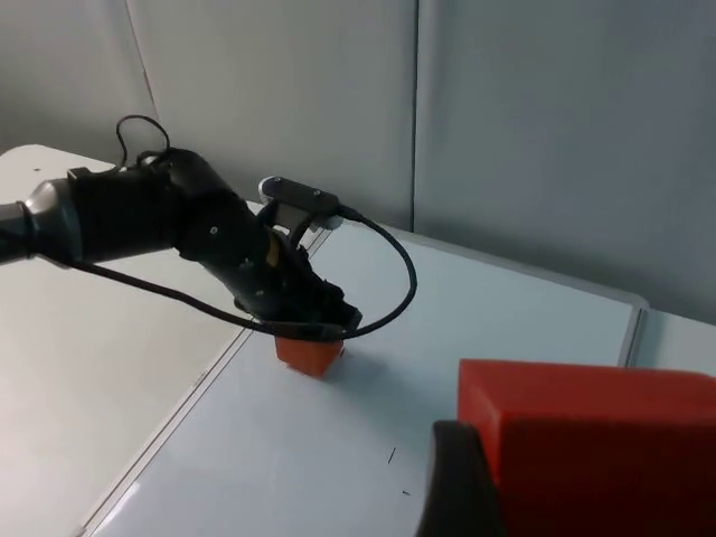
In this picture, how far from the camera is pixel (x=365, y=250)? Maybe 83.5 centimetres.
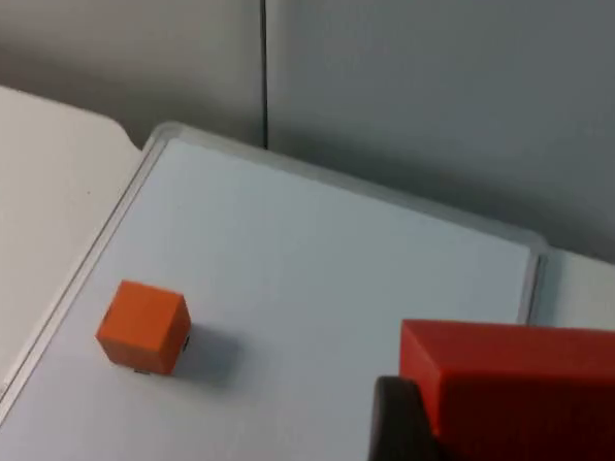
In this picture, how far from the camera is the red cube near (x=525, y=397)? Maybe 9.6 centimetres.
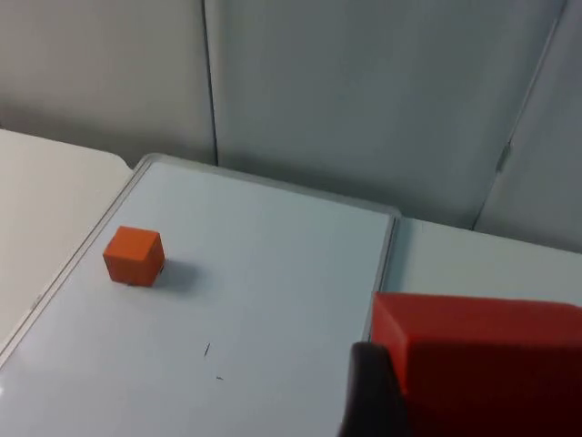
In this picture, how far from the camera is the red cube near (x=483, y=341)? Maybe 9.7 centimetres.
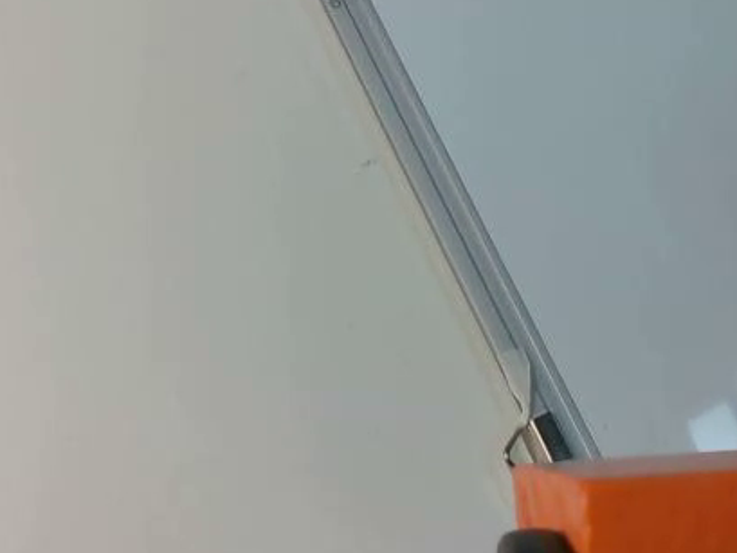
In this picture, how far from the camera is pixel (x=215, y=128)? Maybe 44.9 centimetres.
